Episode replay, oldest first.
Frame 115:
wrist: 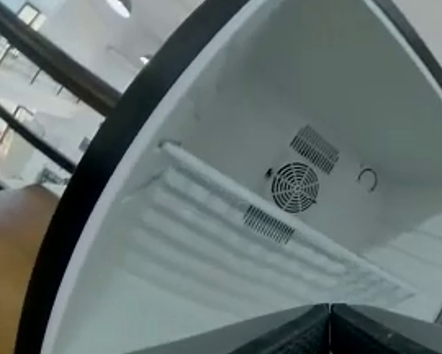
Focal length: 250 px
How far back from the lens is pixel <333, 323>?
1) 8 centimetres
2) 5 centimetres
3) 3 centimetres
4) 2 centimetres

1

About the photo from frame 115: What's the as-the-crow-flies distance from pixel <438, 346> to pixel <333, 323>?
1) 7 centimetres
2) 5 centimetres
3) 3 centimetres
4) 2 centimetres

2

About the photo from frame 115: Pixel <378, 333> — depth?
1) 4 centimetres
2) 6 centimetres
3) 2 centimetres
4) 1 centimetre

2

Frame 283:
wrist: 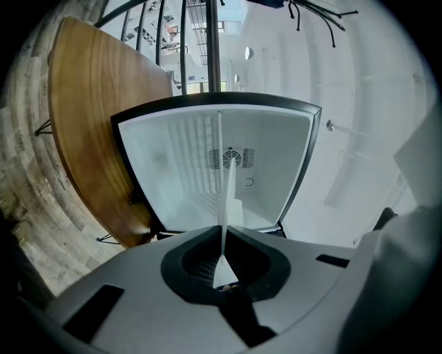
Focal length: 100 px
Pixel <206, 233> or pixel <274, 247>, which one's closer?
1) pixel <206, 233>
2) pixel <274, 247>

2

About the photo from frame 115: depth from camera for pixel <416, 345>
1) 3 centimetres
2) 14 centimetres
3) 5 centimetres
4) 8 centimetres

3

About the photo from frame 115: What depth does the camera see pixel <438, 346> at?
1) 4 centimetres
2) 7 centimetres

1

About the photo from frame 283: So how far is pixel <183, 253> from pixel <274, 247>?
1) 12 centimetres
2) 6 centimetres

2

